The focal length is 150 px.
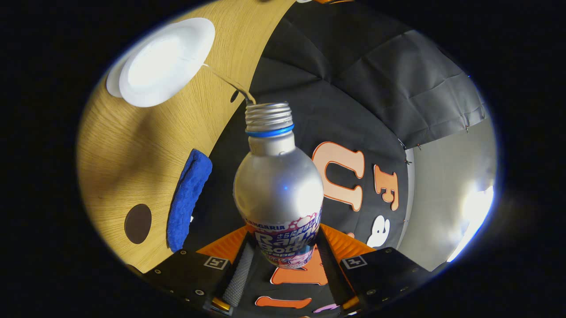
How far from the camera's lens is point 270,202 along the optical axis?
69 mm

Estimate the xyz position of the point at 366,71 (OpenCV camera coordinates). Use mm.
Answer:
(347, -433, 394)

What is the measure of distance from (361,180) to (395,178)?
0.45 metres

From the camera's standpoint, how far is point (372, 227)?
21.91 inches

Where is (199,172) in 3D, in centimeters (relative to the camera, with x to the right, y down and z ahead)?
(-21.4, 2.7, 31.5)

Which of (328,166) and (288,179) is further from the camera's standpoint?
(328,166)

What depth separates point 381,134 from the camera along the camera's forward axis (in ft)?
2.21

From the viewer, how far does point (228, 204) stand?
1.274ft

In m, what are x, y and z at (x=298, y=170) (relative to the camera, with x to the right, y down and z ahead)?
(0.008, 0.005, 0.075)

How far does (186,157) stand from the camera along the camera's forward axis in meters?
0.27

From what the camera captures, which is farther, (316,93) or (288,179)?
(316,93)

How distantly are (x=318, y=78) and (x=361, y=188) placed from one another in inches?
24.26

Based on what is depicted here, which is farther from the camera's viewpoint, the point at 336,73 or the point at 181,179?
the point at 336,73

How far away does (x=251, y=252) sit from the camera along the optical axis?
9.7cm

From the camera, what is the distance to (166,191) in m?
0.21

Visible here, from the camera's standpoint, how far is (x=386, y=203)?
64.5cm

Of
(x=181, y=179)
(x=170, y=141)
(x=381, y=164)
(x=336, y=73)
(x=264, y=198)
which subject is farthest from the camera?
(x=381, y=164)

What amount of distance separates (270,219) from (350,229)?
1.919 ft

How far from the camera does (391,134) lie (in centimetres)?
73.7

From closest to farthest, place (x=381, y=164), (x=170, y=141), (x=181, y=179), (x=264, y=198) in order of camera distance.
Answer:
(x=264, y=198)
(x=170, y=141)
(x=181, y=179)
(x=381, y=164)

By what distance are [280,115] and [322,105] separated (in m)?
0.57

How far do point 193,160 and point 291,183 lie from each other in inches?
12.47

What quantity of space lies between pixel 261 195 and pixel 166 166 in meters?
0.24
